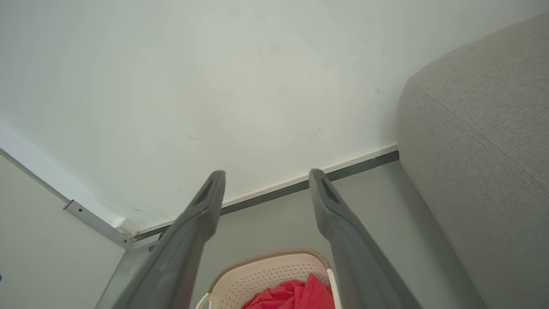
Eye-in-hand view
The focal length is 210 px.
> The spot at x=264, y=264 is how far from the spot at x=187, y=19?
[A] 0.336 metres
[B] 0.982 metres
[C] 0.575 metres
C
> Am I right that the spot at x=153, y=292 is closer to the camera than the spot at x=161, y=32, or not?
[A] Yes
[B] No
A
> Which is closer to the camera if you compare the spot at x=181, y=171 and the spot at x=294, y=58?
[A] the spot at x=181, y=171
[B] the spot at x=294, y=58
B
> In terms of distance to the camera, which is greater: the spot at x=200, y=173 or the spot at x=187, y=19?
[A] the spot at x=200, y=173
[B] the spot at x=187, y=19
A
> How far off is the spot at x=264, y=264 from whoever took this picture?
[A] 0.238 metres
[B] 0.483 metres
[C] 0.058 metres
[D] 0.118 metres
B
